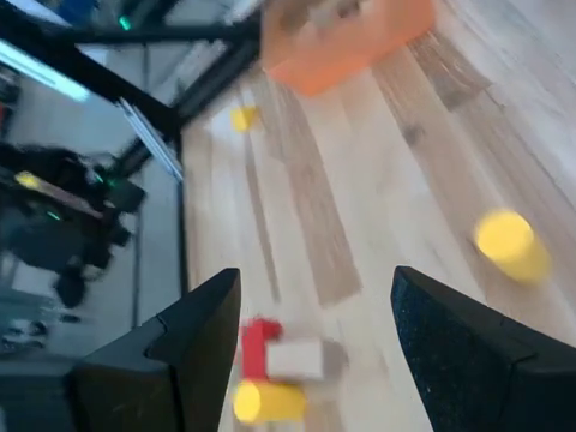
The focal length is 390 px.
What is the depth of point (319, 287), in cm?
37.3
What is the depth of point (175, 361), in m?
0.060
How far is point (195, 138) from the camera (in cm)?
64.3
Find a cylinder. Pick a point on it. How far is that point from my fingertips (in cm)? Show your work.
Where the fingertips would meet: at (317, 286), depth ≈ 10.9 cm
Cylinder: at (510, 245), depth ≈ 21.9 cm
Ahead = object depth - fingertip depth = 21.9 - 10.9 = 11.0 cm
Right of the fingertips ≈ 12.1 cm
Down from the fingertips ≈ -0.4 cm
Distance = √(ahead² + right² + down²) = √(11.0² + 12.1² + (-0.4)²) = 16.4 cm
